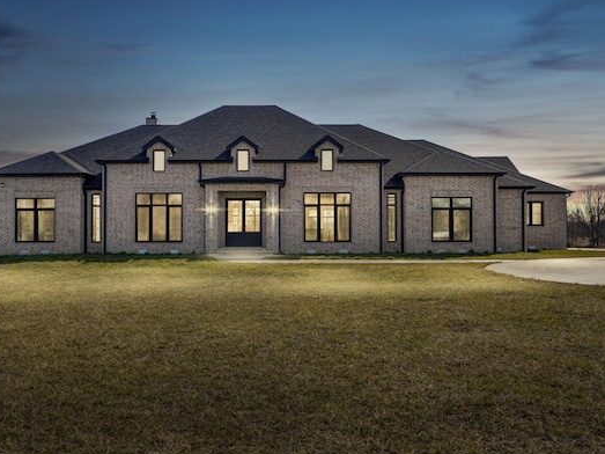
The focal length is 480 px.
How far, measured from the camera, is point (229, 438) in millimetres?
4657

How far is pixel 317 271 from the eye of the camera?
1783 cm

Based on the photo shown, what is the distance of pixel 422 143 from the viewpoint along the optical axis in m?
33.2

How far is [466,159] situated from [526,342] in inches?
885

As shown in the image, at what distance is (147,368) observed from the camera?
6.51 m

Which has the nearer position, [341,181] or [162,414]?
[162,414]

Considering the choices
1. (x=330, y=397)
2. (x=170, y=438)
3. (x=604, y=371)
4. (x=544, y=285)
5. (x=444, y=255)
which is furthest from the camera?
(x=444, y=255)

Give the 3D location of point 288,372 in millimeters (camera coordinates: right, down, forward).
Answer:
(-188, 1924, 6413)

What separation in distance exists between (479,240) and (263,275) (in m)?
15.4

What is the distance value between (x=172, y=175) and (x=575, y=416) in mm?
23486

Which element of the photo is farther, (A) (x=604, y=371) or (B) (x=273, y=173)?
(B) (x=273, y=173)

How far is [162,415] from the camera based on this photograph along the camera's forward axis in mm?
5122

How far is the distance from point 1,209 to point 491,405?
2788 cm

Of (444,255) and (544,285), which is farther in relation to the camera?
(444,255)

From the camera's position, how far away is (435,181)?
2697cm

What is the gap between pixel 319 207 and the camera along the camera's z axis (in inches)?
1038

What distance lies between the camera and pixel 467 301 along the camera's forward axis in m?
11.1

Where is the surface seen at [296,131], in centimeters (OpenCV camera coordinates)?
(-35, -562, 2832)

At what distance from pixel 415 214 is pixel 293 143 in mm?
7913

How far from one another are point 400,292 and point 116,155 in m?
19.3

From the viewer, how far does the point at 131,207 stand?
25.9 meters

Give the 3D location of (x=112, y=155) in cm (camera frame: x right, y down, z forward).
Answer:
(-1039, -390, 2598)

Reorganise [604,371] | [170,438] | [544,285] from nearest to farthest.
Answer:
[170,438], [604,371], [544,285]
